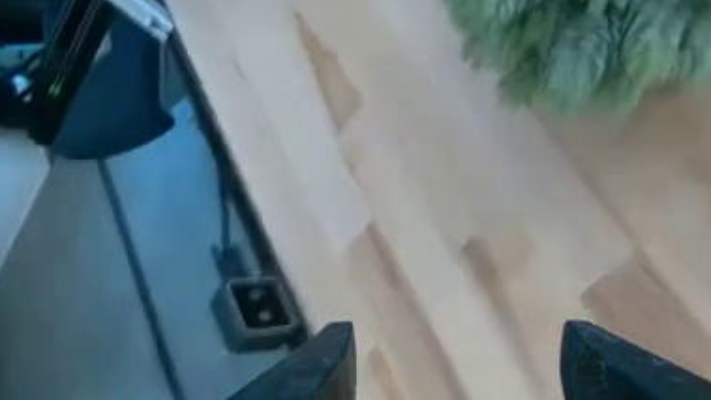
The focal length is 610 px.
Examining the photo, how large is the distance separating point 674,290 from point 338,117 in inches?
9.96

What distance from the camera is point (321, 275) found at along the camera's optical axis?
437 millimetres

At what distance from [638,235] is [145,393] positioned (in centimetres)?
239.2

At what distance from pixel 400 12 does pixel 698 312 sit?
0.259m

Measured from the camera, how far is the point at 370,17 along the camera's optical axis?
425mm

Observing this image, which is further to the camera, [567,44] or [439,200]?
[439,200]

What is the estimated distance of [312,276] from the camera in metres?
0.445

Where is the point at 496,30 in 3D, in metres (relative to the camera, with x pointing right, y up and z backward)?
(0.051, 0.061, -0.221)

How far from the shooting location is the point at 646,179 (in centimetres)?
28.3

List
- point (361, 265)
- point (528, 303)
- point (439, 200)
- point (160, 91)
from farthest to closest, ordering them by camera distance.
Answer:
1. point (160, 91)
2. point (361, 265)
3. point (439, 200)
4. point (528, 303)

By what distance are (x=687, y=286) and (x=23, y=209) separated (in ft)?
11.651

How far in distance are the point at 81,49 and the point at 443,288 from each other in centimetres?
56.0

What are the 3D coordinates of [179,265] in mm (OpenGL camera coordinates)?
(-632, -241, -2246)

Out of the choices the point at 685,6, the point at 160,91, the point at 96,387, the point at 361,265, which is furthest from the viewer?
the point at 96,387

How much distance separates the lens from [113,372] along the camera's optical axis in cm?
253.8

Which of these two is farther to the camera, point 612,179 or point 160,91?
point 160,91

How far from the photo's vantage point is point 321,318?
434 mm

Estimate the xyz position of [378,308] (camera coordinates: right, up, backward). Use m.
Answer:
(0.016, -0.072, -0.397)

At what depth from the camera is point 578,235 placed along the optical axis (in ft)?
0.997

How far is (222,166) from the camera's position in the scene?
534 mm

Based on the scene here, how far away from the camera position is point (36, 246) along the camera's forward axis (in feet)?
10.607

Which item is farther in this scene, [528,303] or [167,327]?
[167,327]

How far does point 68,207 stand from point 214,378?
1.411 m
